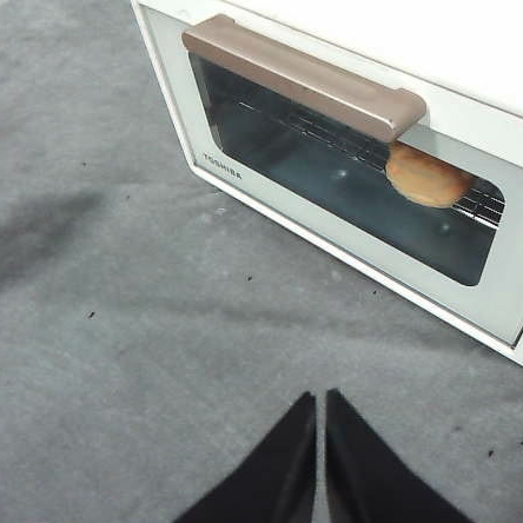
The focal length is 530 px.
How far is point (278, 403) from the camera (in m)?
0.361
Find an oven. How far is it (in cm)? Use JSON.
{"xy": [458, 200], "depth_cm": 31.6}
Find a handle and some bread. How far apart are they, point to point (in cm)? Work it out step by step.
Handle: pixel (381, 111), depth ≈ 23.0 cm
Bread: pixel (424, 179), depth ≈ 31.4 cm
Difference across the image ≈ 3.8 cm
Depth difference = 31.4 - 23.0 = 8.4 cm
Distance = √(difference across the image² + depth difference²) = √(3.8² + 8.4²) = 9.2 cm
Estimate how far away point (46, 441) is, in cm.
35.4
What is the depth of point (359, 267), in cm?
39.6
